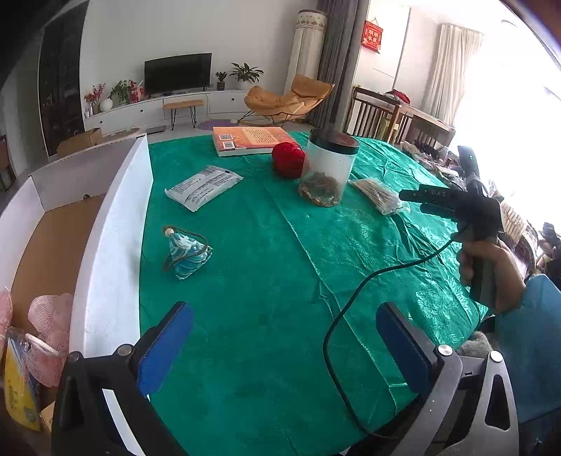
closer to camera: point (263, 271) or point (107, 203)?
Of point (263, 271) and point (107, 203), the camera is closer to point (107, 203).

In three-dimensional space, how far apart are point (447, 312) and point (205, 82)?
Point (447, 312) and point (205, 82) are 304.7 centimeters apart.

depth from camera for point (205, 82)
The camera sees point (205, 82) at a depth of 206.3 centimeters.

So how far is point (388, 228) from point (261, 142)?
distance from point (388, 228) to point (261, 142) is roughly 35.7 centimeters

